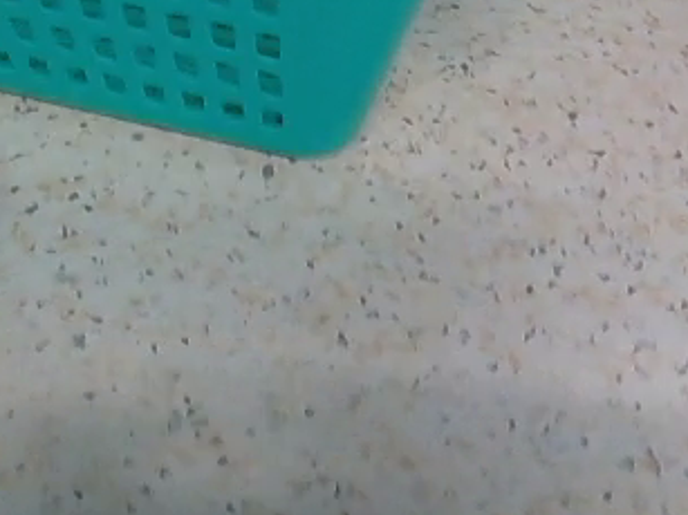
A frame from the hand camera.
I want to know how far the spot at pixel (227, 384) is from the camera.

approximately 19.5 cm

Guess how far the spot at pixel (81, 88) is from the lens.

approximately 23.2 cm

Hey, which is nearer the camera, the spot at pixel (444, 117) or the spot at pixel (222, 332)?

the spot at pixel (222, 332)

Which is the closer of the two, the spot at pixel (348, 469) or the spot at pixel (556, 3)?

the spot at pixel (348, 469)

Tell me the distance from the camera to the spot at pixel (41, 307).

approximately 20.4 cm

